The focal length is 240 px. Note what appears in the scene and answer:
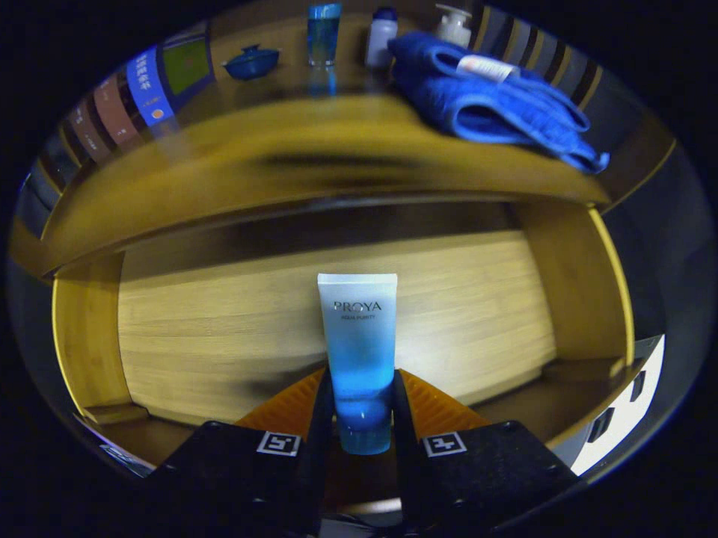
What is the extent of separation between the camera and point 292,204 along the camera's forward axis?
0.338ft

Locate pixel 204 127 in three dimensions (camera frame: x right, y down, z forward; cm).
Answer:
(-12.2, -12.9, 13.0)

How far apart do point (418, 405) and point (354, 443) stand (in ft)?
0.215

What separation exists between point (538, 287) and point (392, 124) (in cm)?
22.1

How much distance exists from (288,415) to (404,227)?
181 millimetres

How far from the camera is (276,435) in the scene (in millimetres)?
60

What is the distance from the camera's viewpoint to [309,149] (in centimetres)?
11.6

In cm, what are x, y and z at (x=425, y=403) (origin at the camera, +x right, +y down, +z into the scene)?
(3.0, 7.0, 9.3)

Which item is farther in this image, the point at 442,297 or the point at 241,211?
the point at 442,297

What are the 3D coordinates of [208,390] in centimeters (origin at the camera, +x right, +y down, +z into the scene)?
(-13.5, 12.1, 16.0)

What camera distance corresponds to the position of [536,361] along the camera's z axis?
0.602 feet

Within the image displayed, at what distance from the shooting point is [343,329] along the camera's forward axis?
0.113 m

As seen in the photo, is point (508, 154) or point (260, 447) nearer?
point (260, 447)

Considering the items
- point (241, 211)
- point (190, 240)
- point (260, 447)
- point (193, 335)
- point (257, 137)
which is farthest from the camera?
point (190, 240)

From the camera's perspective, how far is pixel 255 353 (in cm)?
17.3

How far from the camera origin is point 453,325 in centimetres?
18.9

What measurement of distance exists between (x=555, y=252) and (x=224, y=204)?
0.260m

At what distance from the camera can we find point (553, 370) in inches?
6.58

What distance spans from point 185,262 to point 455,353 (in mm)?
259

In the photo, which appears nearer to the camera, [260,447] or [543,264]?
[260,447]

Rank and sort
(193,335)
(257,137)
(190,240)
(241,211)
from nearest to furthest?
(241,211)
(257,137)
(193,335)
(190,240)

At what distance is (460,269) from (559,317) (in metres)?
0.128

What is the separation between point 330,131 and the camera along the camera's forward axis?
0.123 metres
